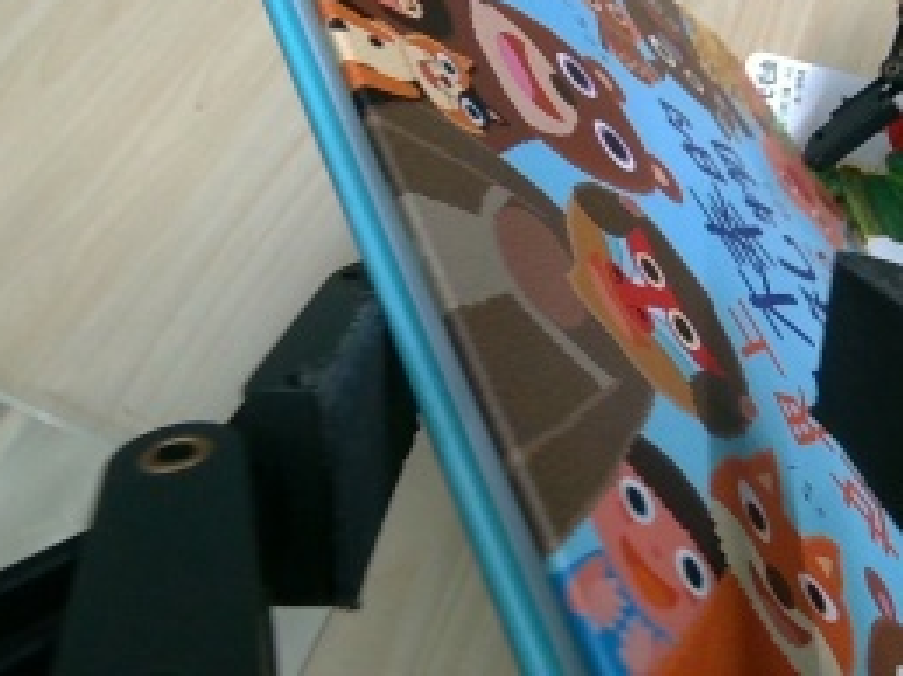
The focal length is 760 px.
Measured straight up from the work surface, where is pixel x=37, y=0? 0.0 centimeters.
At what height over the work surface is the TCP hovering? 18.6 centimeters.
